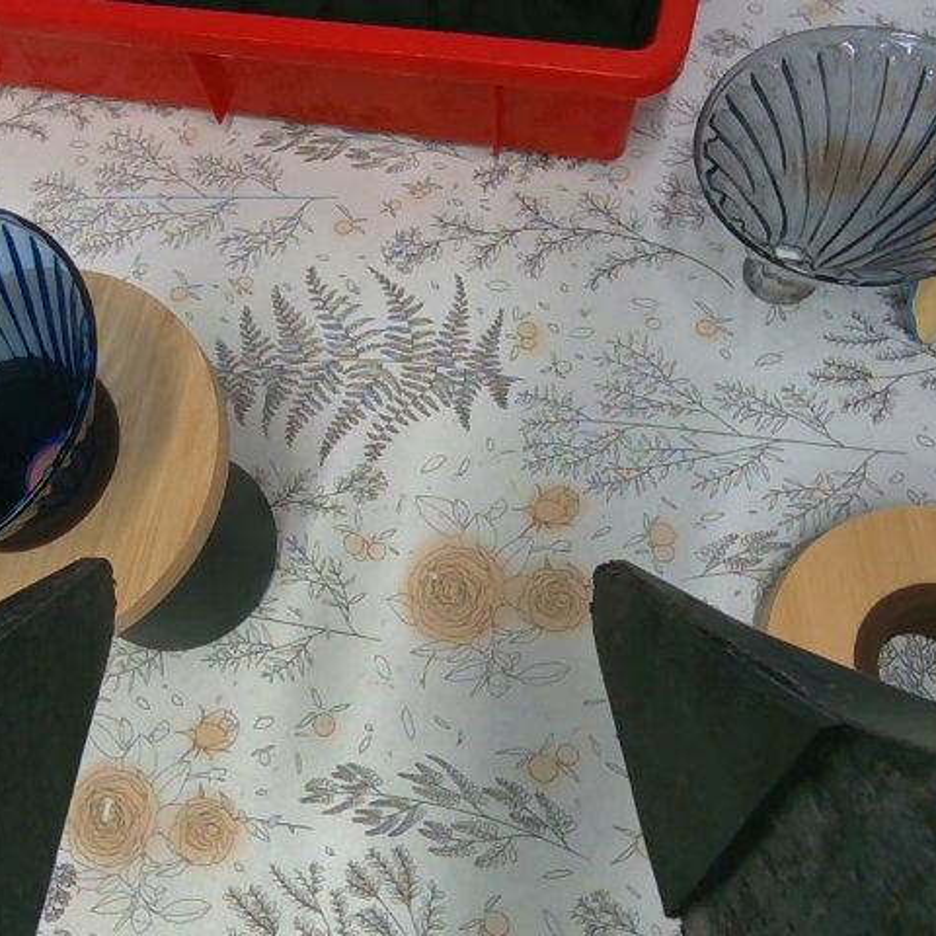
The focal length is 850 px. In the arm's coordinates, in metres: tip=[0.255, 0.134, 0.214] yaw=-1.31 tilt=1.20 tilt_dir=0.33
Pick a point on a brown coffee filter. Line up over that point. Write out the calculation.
Brown coffee filter: at (929, 570)
Going straight down, the gripper lands at: (443, 682)
Gap right in the picture ≈ 0.181 m
Gap up in the picture ≈ 0.034 m
Picture right, in the arm's axes = (cos(yaw), sin(yaw)) = (cos(-1.31), sin(-1.31)) = (0.258, -0.966)
Picture up, in the arm's axes = (-sin(yaw), cos(yaw)) = (0.966, 0.258)
Move = gap right · picture right + gap up · picture up = 0.181 · (0.258, -0.966) + 0.034 · (0.966, 0.258) = (0.080, -0.166) m
New position = tip + move = (0.255, 0.134) + (0.080, -0.166) = (0.335, -0.032) m
Length of the move = √(0.080² + (-0.166)²) = 0.184 m
Lined up before the move (within 0.02 m)? 0.184 ≥ 0.02, so no
